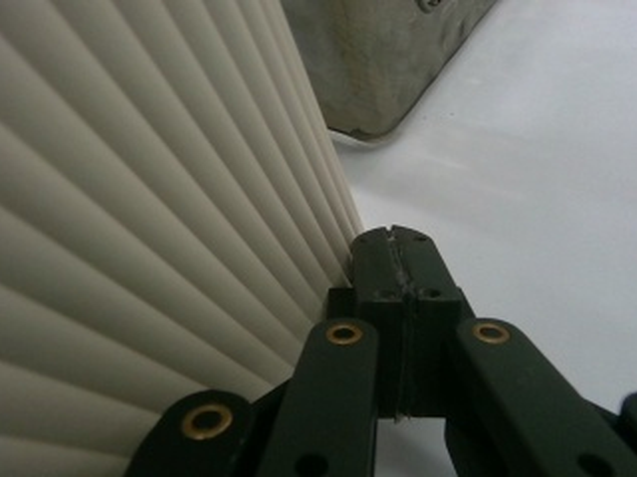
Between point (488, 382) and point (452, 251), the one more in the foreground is point (488, 382).
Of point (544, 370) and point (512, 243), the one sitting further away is point (512, 243).
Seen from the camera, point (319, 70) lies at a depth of 0.142 meters.
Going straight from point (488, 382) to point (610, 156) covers 0.112 meters.
